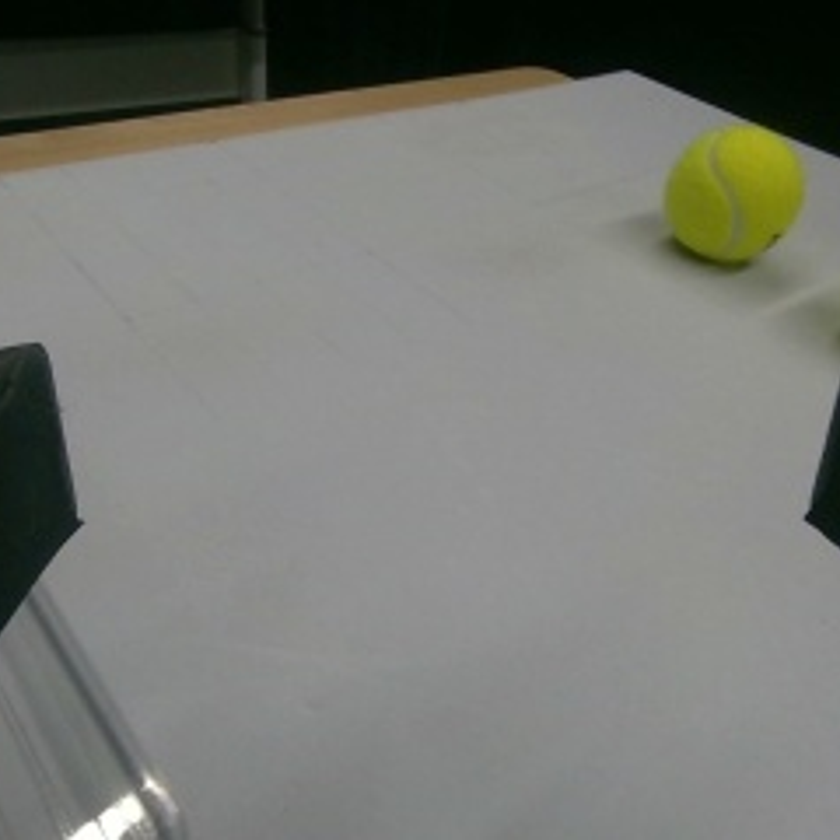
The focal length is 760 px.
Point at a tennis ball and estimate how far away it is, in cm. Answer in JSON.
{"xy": [736, 180], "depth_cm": 35.9}
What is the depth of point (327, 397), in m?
0.28
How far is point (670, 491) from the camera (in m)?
0.26
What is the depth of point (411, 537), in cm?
23.2
